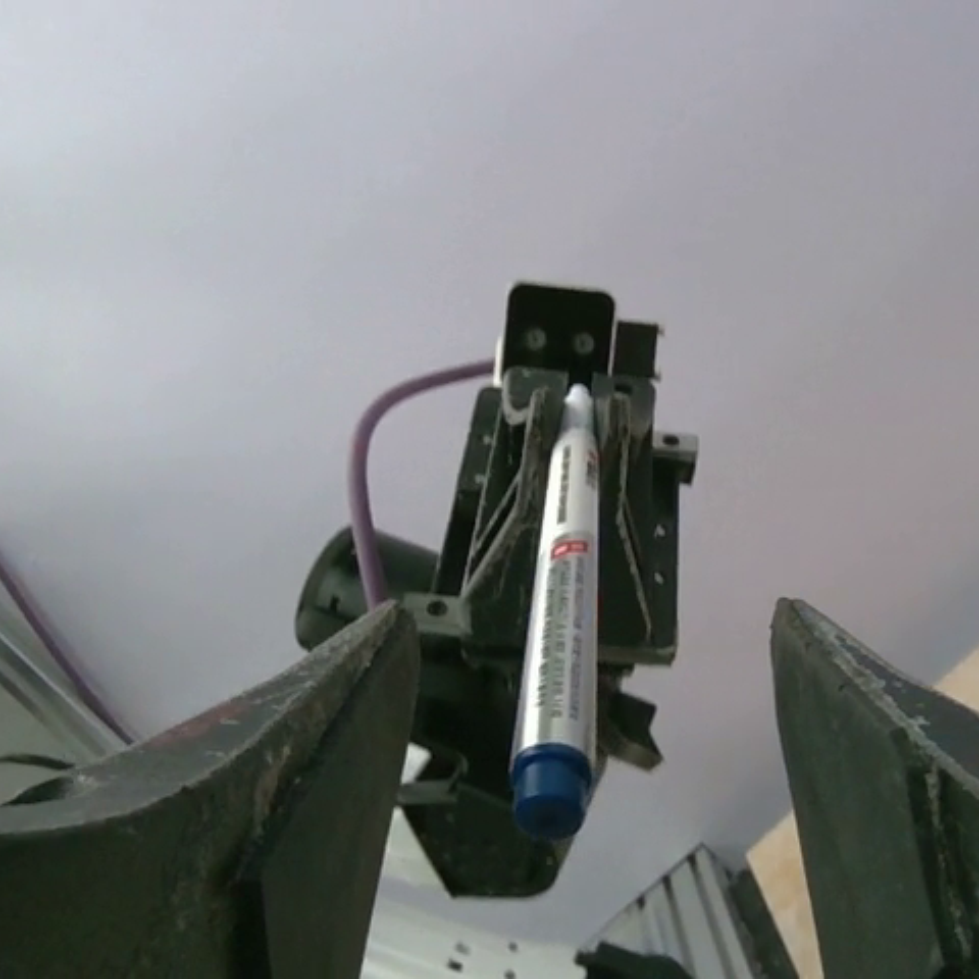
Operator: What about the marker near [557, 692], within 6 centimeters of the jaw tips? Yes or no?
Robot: Yes.
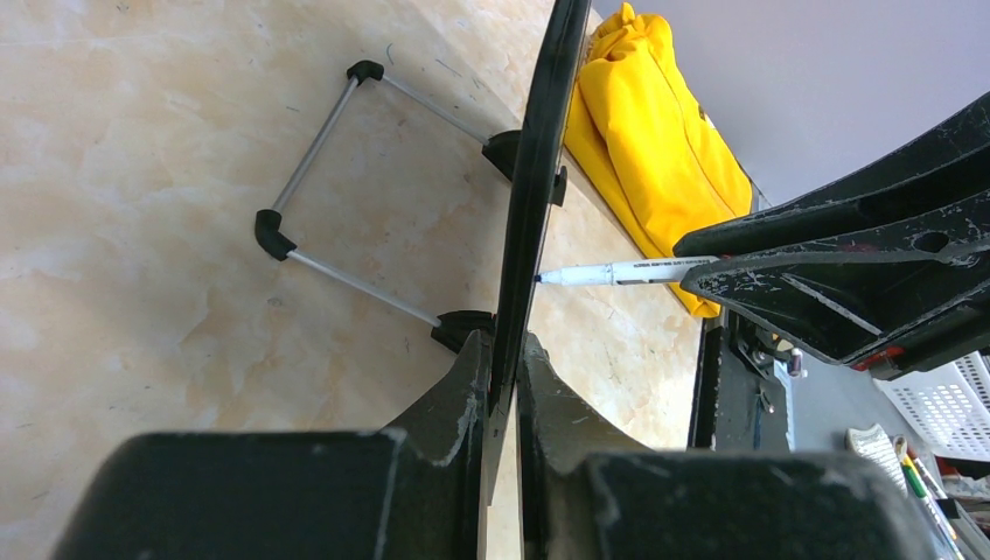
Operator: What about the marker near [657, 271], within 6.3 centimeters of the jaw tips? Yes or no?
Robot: No.
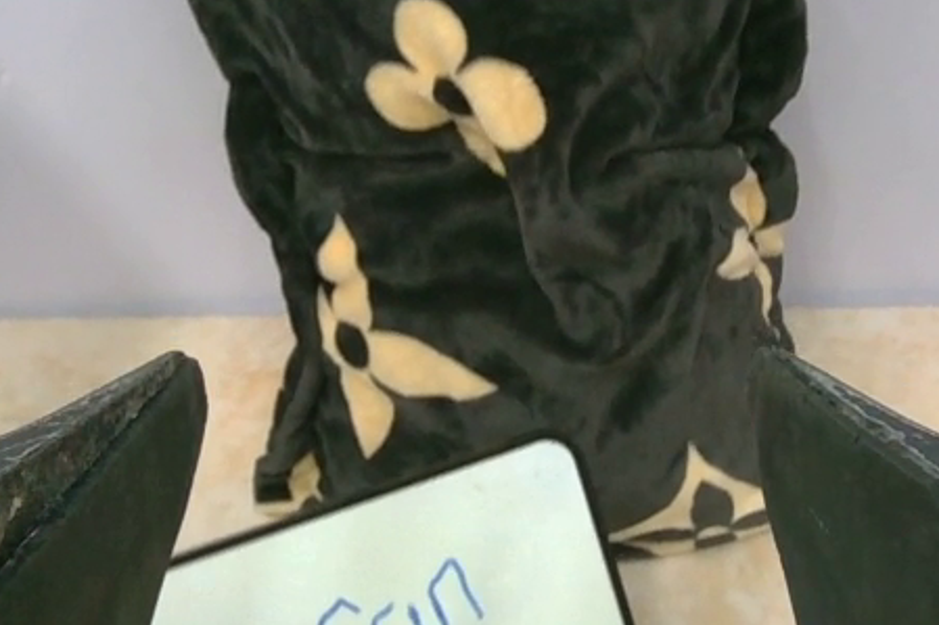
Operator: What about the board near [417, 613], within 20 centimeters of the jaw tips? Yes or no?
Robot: No.
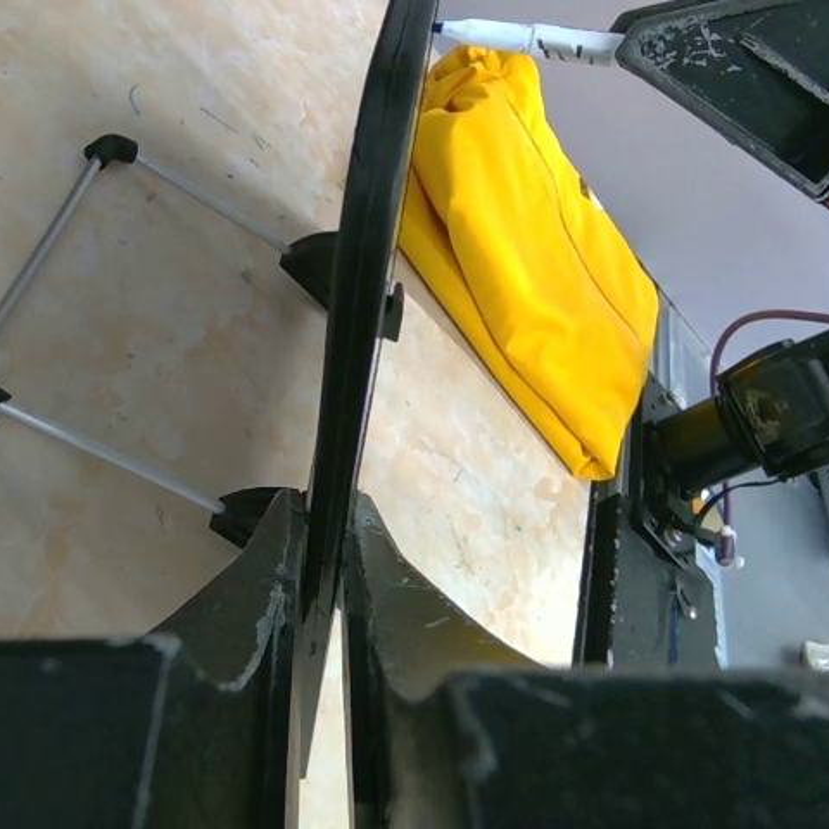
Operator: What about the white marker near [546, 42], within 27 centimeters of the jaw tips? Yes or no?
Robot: Yes.
